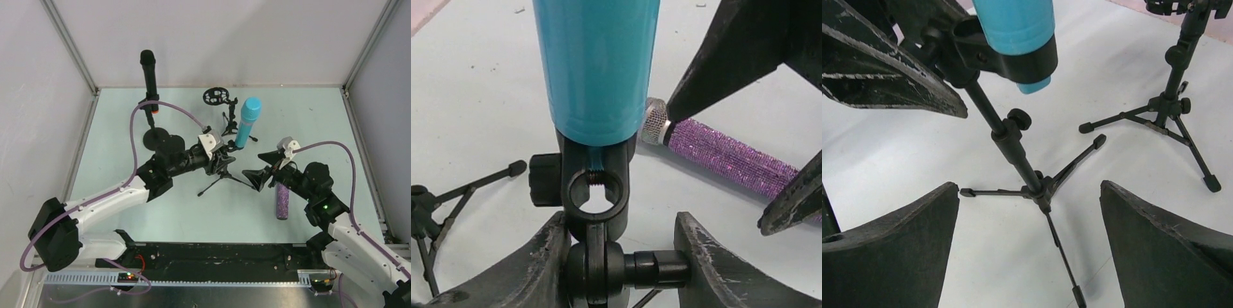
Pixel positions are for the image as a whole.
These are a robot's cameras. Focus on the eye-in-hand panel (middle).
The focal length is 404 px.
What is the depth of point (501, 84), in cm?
53.5
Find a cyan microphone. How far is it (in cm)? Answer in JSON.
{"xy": [596, 39], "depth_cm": 9.5}
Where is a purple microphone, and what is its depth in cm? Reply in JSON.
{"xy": [737, 166], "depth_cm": 40.1}
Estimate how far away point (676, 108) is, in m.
0.21
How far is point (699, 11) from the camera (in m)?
0.59
